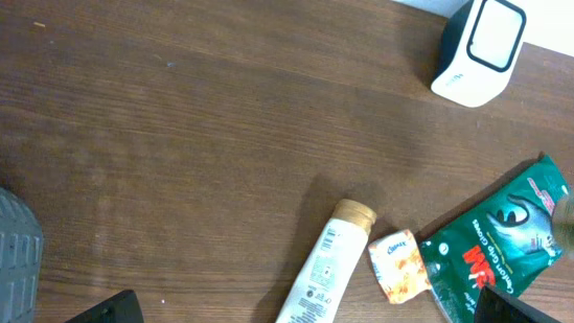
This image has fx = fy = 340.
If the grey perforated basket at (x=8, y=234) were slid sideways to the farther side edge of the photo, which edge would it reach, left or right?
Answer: Right.
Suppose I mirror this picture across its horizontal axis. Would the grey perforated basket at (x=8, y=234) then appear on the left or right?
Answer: Left.
